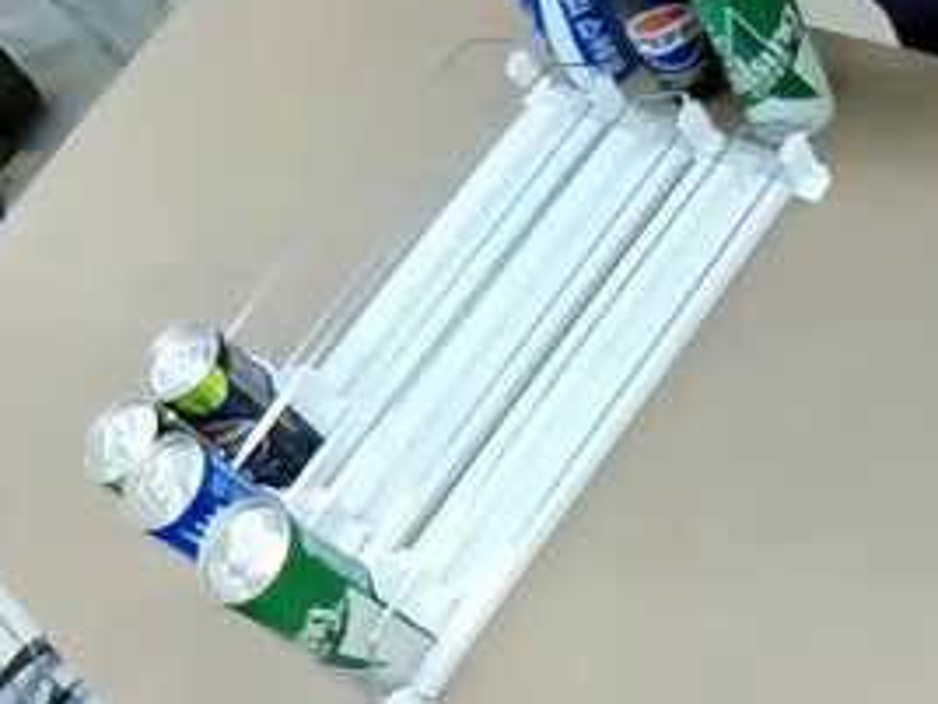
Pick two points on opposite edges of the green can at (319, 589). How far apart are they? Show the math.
Real span ~ 4.7 cm
Endpoints: (285, 636), (345, 555)
Span in pixels = sqrt((345 - 285)**2 + (636 - 555)**2) = 101 px
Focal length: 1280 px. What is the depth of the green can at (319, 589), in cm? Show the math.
Distance = focal length * real span / span in pixels = 1280 * 4.7 / 101 = 59.6 cm
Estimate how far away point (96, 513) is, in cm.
81.7
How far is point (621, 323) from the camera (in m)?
0.711
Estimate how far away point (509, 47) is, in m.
0.881
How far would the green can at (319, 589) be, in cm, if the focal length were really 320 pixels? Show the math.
Distance = focal length * real span / span in pixels = 320 * 4.7 / 101 = 14.9 cm
